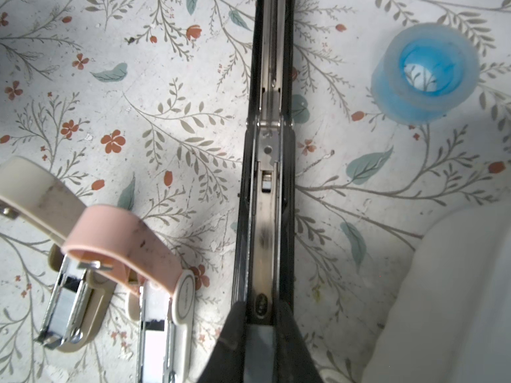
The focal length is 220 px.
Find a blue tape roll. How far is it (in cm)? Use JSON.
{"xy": [430, 50], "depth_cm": 13.1}
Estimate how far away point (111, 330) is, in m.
0.137
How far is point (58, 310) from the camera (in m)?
0.124
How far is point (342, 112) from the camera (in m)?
0.145
